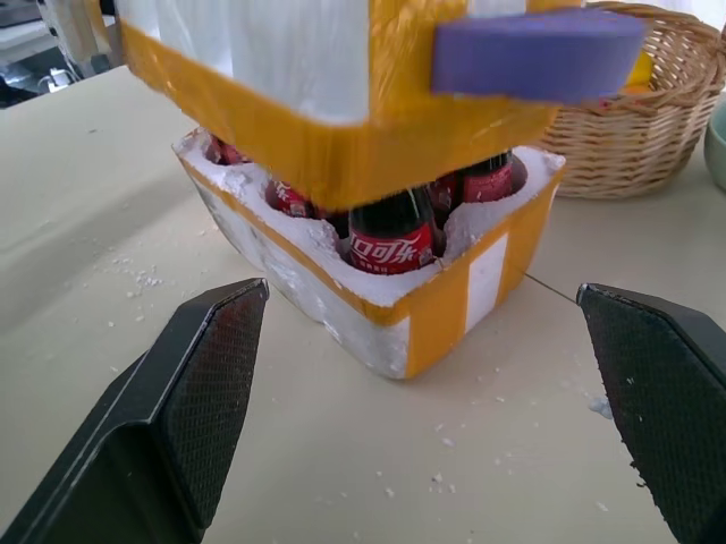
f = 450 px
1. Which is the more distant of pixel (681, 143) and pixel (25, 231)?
Between pixel (681, 143) and pixel (25, 231), the one lying at greater depth is pixel (25, 231).
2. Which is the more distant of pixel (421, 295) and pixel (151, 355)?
Between pixel (421, 295) and pixel (151, 355), the one lying at greater depth is pixel (421, 295).
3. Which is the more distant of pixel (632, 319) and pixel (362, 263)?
Between pixel (632, 319) and pixel (362, 263), the one lying at greater depth is pixel (362, 263).
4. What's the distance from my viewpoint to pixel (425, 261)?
The depth at pixel (425, 261) is 25.0 cm.
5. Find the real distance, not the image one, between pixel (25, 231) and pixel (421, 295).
Pixel (25, 231) and pixel (421, 295) sit about 45.8 cm from each other.
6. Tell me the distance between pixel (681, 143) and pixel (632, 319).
The real-world distance between pixel (681, 143) and pixel (632, 319) is approximately 36.9 cm.
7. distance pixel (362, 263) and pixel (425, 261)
The distance from pixel (362, 263) to pixel (425, 261) is 3.6 cm.
